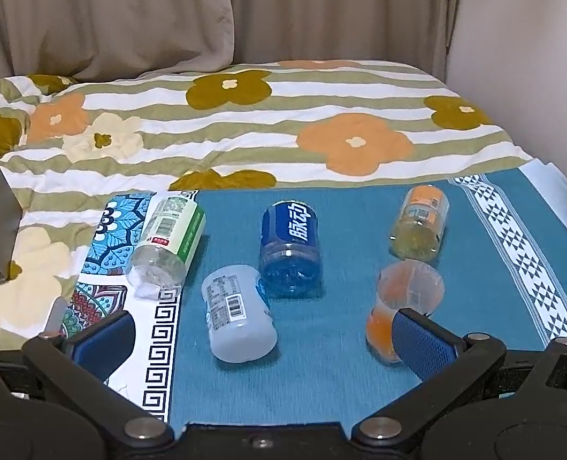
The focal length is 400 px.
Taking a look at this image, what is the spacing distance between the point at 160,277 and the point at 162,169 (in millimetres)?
568

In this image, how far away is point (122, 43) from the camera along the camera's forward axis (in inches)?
50.20

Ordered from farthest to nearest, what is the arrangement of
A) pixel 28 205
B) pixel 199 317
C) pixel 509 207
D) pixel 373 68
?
pixel 373 68
pixel 28 205
pixel 509 207
pixel 199 317

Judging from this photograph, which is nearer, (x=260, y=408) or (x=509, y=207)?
(x=260, y=408)

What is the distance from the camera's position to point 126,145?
987mm

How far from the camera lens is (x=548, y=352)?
83mm

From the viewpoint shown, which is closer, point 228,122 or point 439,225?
point 439,225

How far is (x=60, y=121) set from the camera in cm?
108.1

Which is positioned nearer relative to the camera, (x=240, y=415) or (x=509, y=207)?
(x=240, y=415)

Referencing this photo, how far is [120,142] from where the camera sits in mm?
997

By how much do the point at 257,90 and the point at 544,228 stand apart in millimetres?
888

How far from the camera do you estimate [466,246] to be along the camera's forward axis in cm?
45.8

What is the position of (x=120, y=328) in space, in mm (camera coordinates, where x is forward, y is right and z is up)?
(124, -55, -34)

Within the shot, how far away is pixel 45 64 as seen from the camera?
128.6 centimetres

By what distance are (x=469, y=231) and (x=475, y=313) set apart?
13.0 centimetres

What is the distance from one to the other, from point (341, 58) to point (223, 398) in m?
1.432

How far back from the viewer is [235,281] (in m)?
0.352

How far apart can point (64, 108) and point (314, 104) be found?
0.801m

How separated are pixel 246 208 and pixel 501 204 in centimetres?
36.3

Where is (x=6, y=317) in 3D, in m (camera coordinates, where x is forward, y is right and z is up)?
(0.572, -0.488, -0.159)

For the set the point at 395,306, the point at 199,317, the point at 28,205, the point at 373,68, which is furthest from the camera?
the point at 373,68

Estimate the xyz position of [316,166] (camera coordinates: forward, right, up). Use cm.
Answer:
(88.6, 7.5, 14.1)

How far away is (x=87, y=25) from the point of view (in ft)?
4.036
